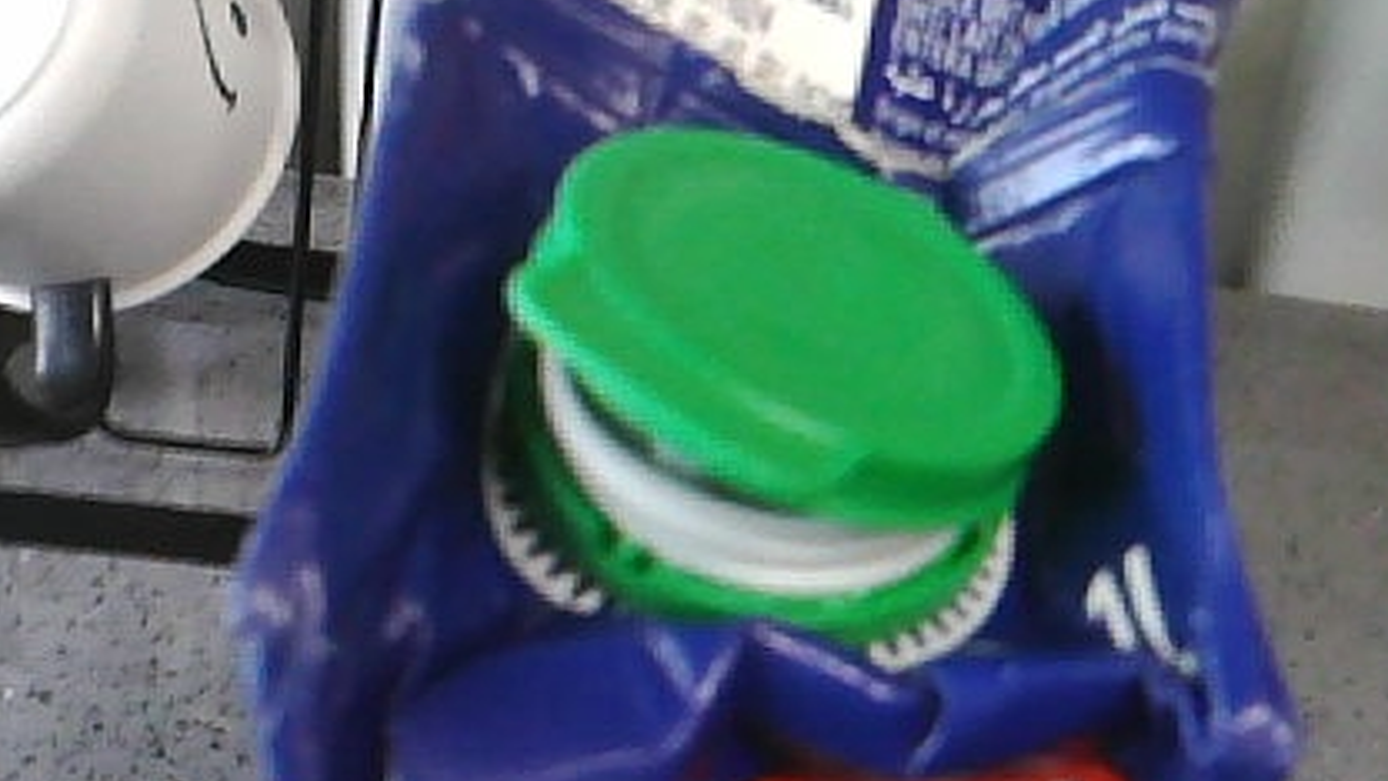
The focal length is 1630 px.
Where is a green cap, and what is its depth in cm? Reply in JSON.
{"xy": [765, 305], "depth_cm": 7.5}
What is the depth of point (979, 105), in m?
0.10
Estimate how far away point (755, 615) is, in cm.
7.0
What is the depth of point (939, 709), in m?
0.07
